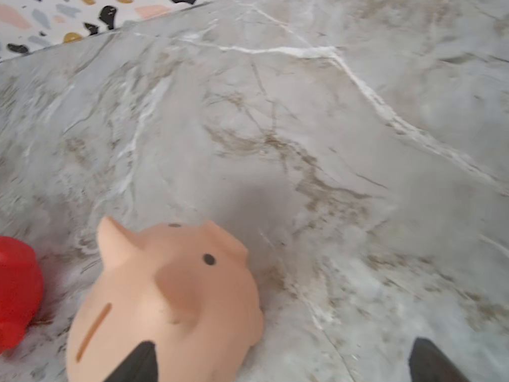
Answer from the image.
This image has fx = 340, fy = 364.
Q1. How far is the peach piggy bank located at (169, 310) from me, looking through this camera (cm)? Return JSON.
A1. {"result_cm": 16.1}

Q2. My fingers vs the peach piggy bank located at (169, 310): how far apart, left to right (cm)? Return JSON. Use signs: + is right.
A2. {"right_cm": -5.6}

